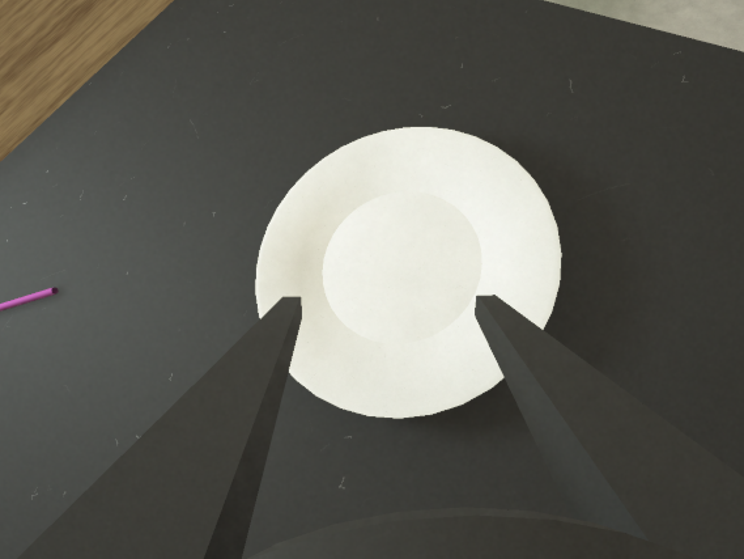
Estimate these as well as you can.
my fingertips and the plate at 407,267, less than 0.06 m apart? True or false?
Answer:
false
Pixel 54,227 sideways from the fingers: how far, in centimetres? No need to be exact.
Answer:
Close to 30 cm left.
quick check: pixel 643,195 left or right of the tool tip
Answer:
From what I can see, right.
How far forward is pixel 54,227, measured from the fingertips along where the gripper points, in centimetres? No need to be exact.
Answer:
Around 21 cm forward.
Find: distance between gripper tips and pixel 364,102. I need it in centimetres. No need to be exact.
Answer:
20 cm from the fingertips.
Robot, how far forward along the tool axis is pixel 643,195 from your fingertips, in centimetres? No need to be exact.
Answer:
7 cm along the approach axis.
